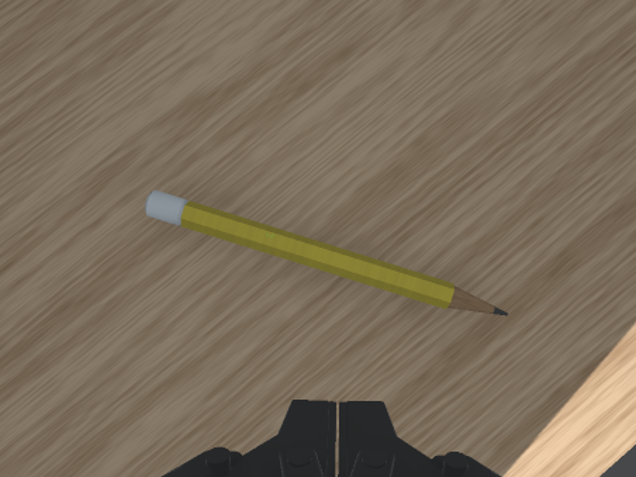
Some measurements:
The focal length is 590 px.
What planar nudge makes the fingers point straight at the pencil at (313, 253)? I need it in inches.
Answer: left: 0.4, then up: 0.6
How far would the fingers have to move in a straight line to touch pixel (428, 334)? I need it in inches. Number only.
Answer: 3.3
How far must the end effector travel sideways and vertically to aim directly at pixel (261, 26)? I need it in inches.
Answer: left: 1.2, then up: 3.4
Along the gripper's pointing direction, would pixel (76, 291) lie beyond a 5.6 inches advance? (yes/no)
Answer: no
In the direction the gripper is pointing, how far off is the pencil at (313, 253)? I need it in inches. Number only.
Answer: 3.1
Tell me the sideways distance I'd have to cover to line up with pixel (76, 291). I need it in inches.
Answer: left: 3.6
